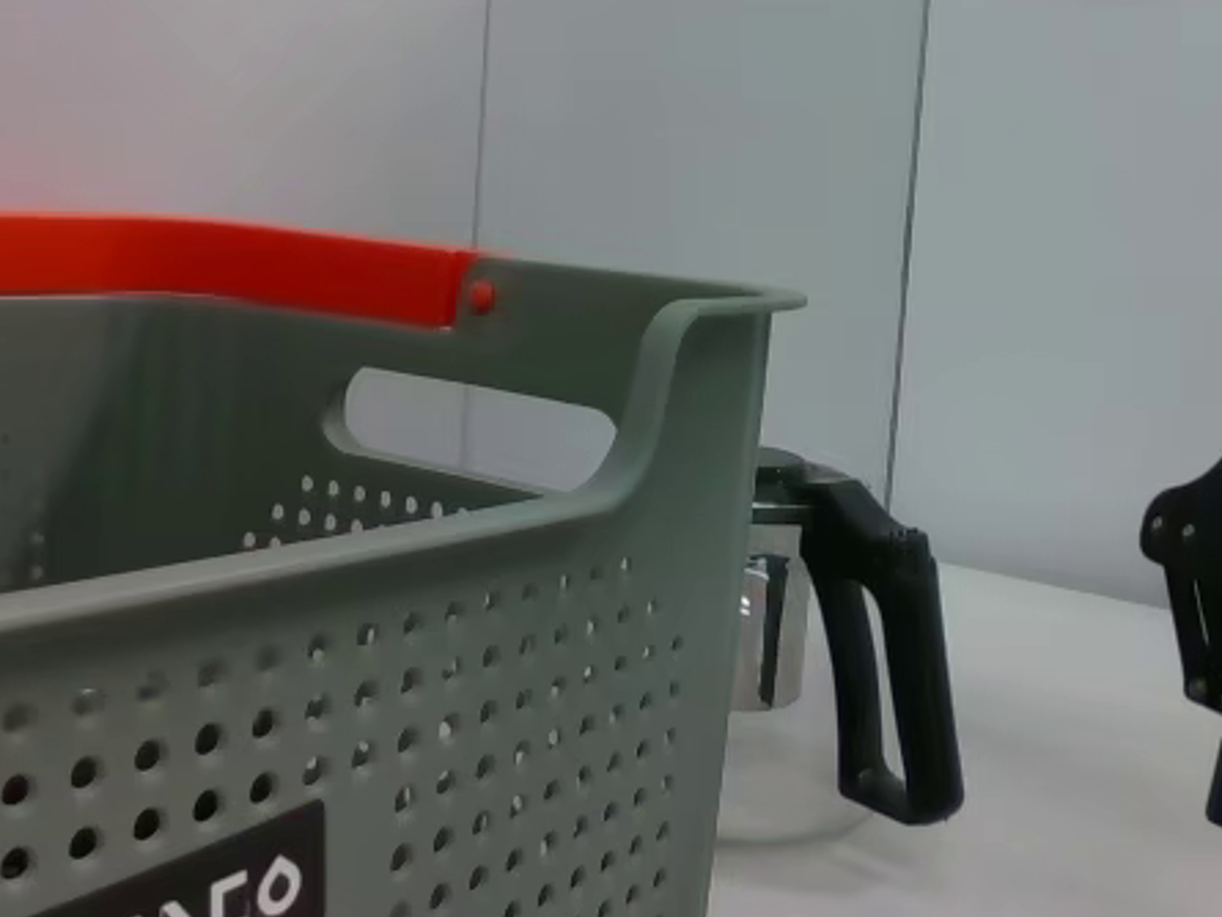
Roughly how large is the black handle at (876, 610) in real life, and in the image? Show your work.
True size ≈ 10.8 cm
Edges: (857, 483), (910, 825)
Apparent size = sqrt((910 - 857)^2 + (825 - 483)^2) = 346 px
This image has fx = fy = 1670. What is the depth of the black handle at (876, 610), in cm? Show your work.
Distance = focal length * true size / apparent size = 1670 * 10.8 / 346 = 52.1 cm
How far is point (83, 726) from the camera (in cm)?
23.7
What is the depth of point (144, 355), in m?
0.511
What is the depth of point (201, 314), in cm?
51.3
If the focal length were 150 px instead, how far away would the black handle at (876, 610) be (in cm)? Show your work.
Distance = focal length * true size / apparent size = 150 * 10.8 / 346 = 4.7 cm
